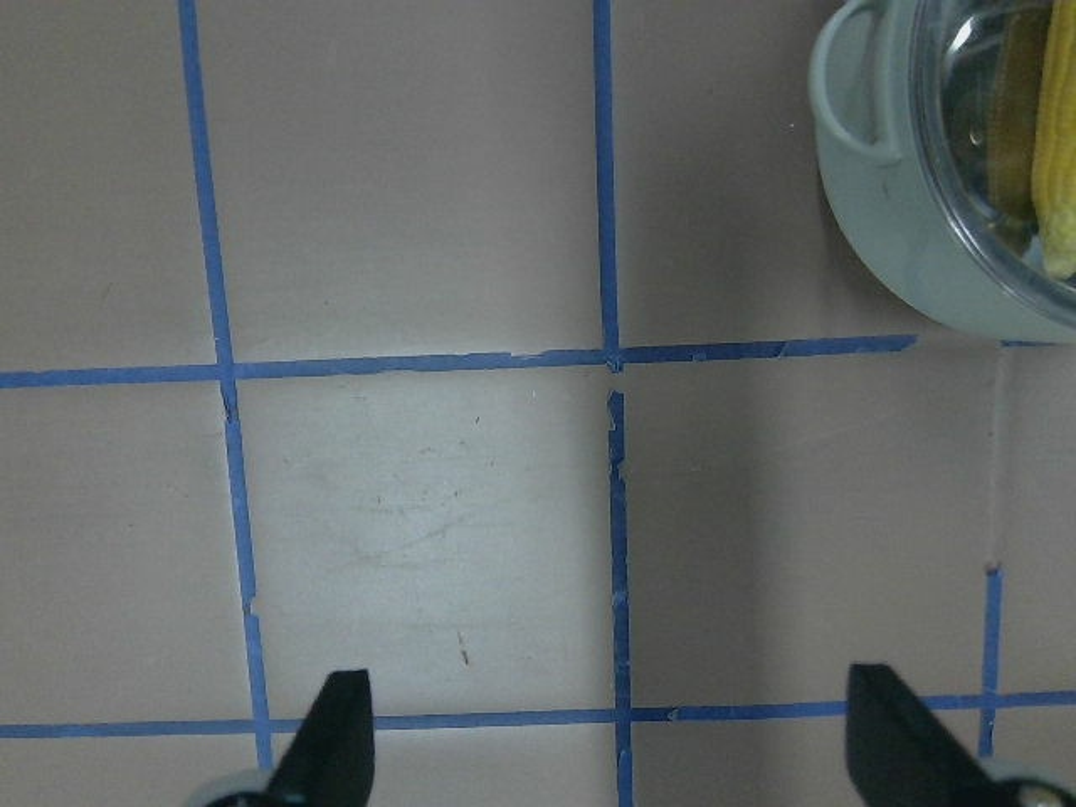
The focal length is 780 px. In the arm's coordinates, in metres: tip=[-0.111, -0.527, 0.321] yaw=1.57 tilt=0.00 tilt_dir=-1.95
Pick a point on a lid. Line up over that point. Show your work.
Lid: at (981, 54)
Going straight down, the gripper lands at: (568, 440)
Offset right in the picture ≈ 0.216 m
Offset up in the picture ≈ 0.207 m
Picture right, in the arm's axes = (cos(yaw), sin(yaw)) = (cos(1.57), sin(1.57)) = (0.001, 1.000)
Picture up, in the arm's axes = (-sin(yaw), cos(yaw)) = (-1.000, 0.001)
Move = offset right × picture right + offset up × picture up = 0.216 × (0.001, 1.000) + 0.207 × (-1.000, 0.001) = (-0.207, 0.216) m
Goal = tip + move = (-0.111, -0.527) + (-0.207, 0.216) = (-0.318, -0.311) m
Length of the move = √((-0.207)² + 0.216²) = 0.299 m
Lined up before moving (within 0.02 m)? 0.299 ≥ 0.02, so no
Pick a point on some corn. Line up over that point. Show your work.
Corn: at (1044, 177)
Going straight down, the gripper lands at: (568, 440)
Offset right in the picture ≈ 0.238 m
Offset up in the picture ≈ 0.141 m
Picture right, in the arm's axes = (cos(yaw), sin(yaw)) = (cos(1.57), sin(1.57)) = (0.001, 1.000)
Picture up, in the arm's axes = (-sin(yaw), cos(yaw)) = (-1.000, 0.001)
Move = offset right × picture right + offset up × picture up = 0.238 × (0.001, 1.000) + 0.141 × (-1.000, 0.001) = (-0.141, 0.238) m
Goal = tip + move = (-0.111, -0.527) + (-0.141, 0.238) = (-0.252, -0.289) m
Length of the move = √((-0.141)² + 0.238²) = 0.277 m
Lined up before moving (within 0.02 m)? 0.277 ≥ 0.02, so no
